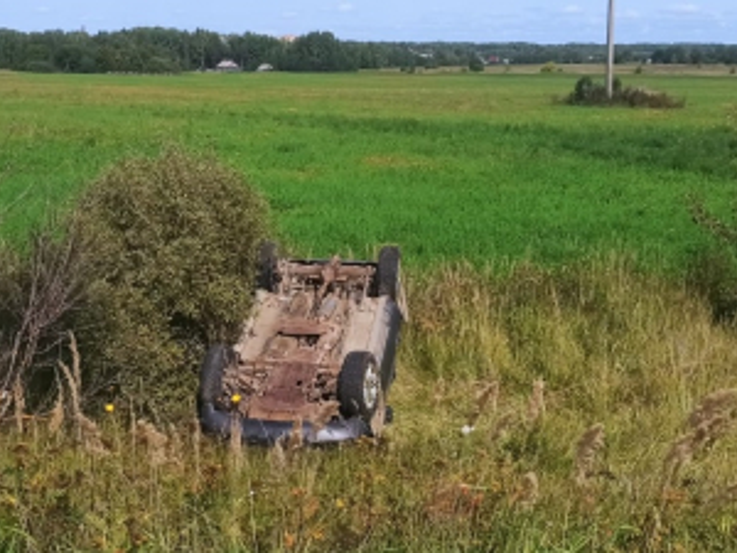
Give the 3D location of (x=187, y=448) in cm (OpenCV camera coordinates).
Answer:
(-111, 106, 726)

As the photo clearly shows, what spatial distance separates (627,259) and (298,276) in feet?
17.5

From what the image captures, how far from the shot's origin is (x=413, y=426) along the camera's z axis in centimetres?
832

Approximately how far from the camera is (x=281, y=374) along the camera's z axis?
7.88m

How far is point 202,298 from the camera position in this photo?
26.0ft

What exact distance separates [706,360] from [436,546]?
525 cm

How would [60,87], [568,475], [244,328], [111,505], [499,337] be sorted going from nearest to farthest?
[111,505] < [568,475] < [244,328] < [499,337] < [60,87]

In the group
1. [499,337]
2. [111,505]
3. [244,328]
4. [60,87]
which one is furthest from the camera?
[60,87]

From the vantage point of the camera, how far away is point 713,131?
3686cm

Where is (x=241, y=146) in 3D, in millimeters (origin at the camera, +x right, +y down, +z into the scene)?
(-3443, -3539, 32181)

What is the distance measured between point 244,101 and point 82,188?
4936cm

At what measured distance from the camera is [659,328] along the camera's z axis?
1047 centimetres

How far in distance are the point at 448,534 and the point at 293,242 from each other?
10.3 m

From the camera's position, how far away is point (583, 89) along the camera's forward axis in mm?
54502

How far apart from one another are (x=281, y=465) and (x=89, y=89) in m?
65.5

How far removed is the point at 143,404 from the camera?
7.91m

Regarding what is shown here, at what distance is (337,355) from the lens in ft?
26.6

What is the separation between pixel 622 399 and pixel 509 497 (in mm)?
3856

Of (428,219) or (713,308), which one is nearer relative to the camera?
(713,308)

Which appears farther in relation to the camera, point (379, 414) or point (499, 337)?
point (499, 337)

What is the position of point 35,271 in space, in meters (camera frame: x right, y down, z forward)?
(-1.74, -0.03, 6.12)

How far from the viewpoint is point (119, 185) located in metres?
7.77

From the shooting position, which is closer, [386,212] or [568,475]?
[568,475]
